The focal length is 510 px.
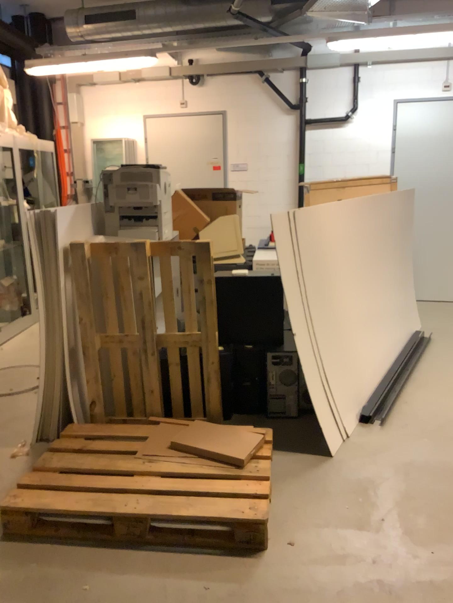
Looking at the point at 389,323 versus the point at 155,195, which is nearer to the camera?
the point at 155,195

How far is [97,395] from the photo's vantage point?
124 inches

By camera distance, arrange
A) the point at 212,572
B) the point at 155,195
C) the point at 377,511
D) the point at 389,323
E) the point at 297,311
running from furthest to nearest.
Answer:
1. the point at 389,323
2. the point at 155,195
3. the point at 297,311
4. the point at 377,511
5. the point at 212,572

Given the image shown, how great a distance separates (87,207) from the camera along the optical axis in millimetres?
3354

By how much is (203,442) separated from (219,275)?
1.13 m

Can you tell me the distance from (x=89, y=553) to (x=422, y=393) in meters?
2.51

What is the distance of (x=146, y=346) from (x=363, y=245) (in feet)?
6.24

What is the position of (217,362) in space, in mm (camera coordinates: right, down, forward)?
(-55, 444, 3297)

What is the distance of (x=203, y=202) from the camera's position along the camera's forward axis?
477 centimetres

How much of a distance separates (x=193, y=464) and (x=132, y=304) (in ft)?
3.41

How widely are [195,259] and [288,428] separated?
1214 mm

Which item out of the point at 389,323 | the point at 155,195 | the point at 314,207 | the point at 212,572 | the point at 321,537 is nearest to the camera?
the point at 212,572

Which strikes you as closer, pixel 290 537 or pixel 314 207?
pixel 290 537

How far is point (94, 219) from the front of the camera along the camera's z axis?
3424mm

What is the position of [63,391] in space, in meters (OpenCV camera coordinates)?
(-0.98, 0.58, 3.06)

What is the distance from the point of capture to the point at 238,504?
2.25 meters

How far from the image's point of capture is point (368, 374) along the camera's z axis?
12.2ft

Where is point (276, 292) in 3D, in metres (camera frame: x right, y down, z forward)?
(0.33, -0.02, 3.27)

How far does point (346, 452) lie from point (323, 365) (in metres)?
0.52

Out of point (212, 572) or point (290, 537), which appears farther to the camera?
point (290, 537)

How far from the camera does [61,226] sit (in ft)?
9.43

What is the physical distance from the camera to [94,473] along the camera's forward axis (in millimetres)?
2455

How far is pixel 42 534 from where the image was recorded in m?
2.26
